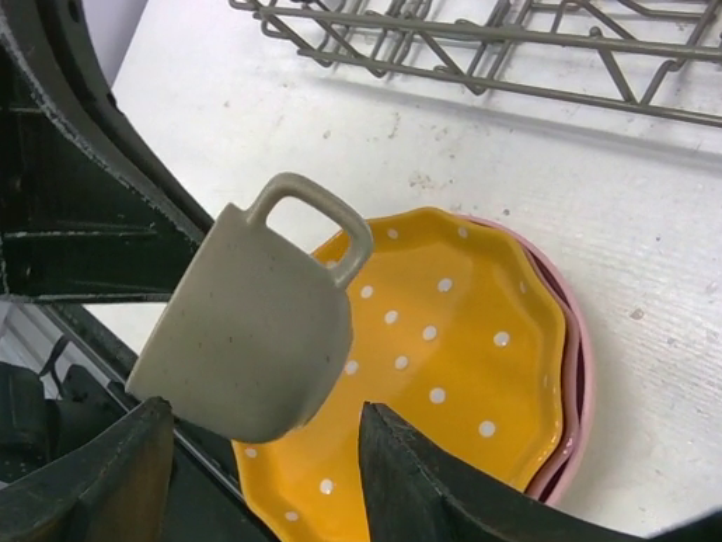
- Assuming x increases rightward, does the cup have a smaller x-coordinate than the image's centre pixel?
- Yes
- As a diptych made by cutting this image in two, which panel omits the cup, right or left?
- Right
